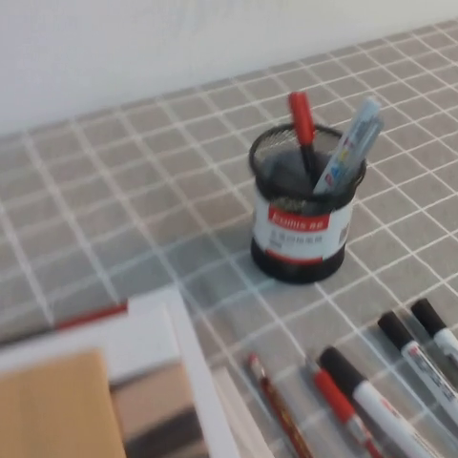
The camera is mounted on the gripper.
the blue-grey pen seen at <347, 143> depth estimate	43.5 cm
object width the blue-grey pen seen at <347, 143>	2.3 cm
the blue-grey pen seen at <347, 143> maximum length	7.6 cm
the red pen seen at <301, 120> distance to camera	45.0 cm
